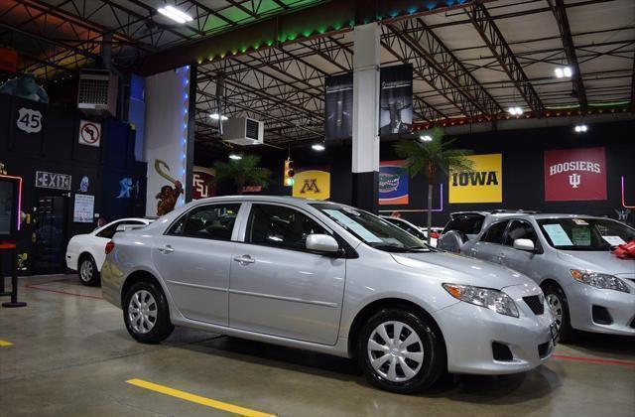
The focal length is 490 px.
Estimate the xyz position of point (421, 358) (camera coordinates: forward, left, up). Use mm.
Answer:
(3475, -730, -1058)

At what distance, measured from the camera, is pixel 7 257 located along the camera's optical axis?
10.5m

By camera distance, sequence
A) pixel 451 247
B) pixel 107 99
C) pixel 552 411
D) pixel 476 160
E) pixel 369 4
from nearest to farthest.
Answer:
pixel 552 411 < pixel 451 247 < pixel 369 4 < pixel 107 99 < pixel 476 160

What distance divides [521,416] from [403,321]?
37.5 inches

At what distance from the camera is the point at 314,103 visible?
2367 centimetres

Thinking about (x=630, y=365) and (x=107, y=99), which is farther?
(x=107, y=99)

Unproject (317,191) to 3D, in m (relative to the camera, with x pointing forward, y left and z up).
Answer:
(28.67, -0.03, 1.01)

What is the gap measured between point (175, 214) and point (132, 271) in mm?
713

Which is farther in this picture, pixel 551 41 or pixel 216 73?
pixel 216 73

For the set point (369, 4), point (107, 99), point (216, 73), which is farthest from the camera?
point (216, 73)

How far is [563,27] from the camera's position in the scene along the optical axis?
13836 millimetres

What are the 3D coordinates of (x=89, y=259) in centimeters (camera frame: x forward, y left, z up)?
(1008, 465, -104)

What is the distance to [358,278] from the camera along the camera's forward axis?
3.73m

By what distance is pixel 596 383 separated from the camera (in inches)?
156

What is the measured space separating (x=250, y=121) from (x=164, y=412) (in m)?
14.3

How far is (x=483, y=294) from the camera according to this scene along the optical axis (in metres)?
3.49

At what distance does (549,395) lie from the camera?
3.64 metres

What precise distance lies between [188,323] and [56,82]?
717 inches

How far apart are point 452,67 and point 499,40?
302 centimetres

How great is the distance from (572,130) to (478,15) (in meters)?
10.4

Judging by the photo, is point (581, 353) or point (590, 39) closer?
point (581, 353)

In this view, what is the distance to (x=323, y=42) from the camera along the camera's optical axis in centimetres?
1641

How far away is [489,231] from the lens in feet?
22.9
